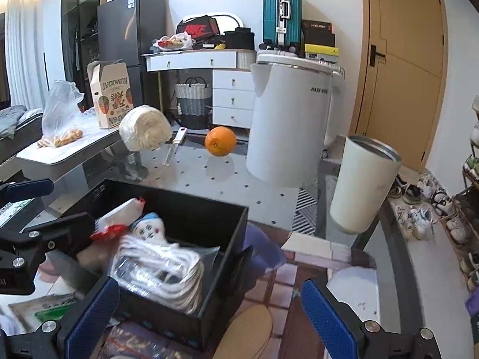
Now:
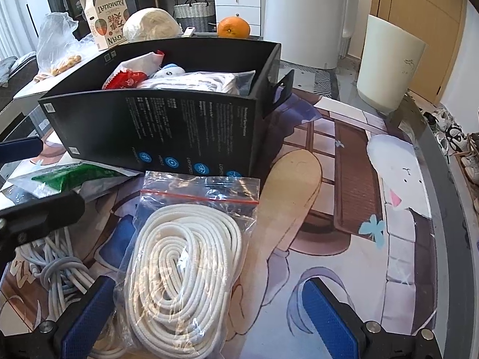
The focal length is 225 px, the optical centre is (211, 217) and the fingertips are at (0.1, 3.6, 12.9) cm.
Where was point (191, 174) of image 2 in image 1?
[159, 334]
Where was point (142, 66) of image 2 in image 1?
[124, 215]
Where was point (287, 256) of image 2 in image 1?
out of view
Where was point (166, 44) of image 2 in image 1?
[148, 191]
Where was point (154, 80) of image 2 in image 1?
[133, 241]
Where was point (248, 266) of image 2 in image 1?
out of view
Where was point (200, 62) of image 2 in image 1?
[177, 215]
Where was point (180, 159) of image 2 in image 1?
[152, 323]
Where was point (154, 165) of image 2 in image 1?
[132, 319]
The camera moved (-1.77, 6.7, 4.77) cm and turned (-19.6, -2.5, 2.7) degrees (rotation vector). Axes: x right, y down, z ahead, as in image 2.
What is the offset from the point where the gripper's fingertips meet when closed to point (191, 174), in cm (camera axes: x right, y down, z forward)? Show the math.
Match in image 1: (159, 334)
Lens distortion: too large to triangulate
Depth by eye ≈ 14.8 cm
Right of the camera = (x − centre x) × depth / focal length = (191 − 211) × 14.8 / 225 = -1.3 cm
Down from the camera = (y − centre y) × depth / focal length = (174 − 217) × 14.8 / 225 = -2.8 cm
Offset = (right, down, depth) − fingertips = (-1.3, -2.8, 14.8) − (0.1, 3.6, 12.9) = (-1.4, -6.4, 1.9) cm
Is that point where the fingertips would close? no
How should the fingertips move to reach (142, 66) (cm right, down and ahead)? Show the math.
Match in image 1: (124, 215)
Lens distortion: too large to triangulate
Depth by eye ≈ 16.6 cm
Right of the camera ≈ -6.4 cm
Down from the camera ≈ -14.0 cm
Offset = (right, down, depth) − fingertips = (-6.4, -14.0, 16.6) − (0.1, 3.6, 12.9) = (-6.5, -17.6, 3.7) cm
Is that point where the fingertips would close? no
